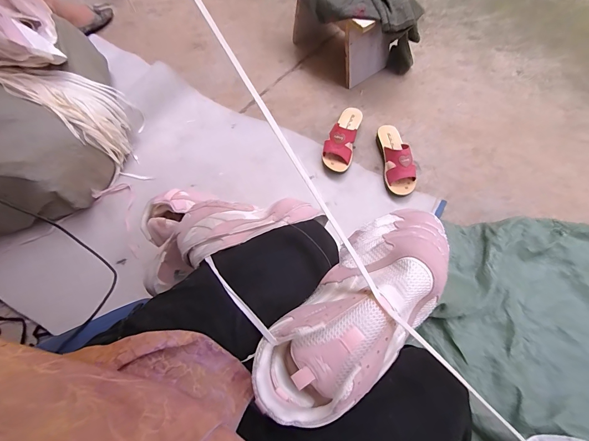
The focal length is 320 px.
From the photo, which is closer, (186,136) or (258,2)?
(186,136)

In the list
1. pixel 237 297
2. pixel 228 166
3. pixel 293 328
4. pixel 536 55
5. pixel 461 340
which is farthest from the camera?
pixel 536 55

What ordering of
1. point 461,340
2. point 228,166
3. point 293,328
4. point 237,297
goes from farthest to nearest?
point 228,166 → point 461,340 → point 237,297 → point 293,328

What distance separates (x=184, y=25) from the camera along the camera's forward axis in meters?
1.212

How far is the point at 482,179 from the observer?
0.906m

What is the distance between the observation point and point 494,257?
759 millimetres

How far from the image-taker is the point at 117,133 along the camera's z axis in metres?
0.877

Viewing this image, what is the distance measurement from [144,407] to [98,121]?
82.8 centimetres

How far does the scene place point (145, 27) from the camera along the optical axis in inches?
47.16

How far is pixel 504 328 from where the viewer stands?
0.743 metres

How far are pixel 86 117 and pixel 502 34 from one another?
4.497 feet

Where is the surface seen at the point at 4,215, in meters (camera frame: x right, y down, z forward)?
(-0.689, -0.011, 0.752)

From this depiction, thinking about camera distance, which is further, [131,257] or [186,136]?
[186,136]

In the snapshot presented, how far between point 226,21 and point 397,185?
885 millimetres

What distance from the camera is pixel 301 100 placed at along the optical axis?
40.33 inches

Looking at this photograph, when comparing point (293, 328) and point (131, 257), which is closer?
point (293, 328)

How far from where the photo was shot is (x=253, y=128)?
3.274ft

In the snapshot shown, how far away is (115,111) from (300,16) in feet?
2.110

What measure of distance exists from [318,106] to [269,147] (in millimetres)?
210

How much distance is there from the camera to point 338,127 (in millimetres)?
879

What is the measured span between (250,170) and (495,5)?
1132 millimetres

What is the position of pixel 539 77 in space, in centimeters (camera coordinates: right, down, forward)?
(82.0, -48.0, 106.1)

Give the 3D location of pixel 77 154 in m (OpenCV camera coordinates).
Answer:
(-0.547, -0.166, 0.800)
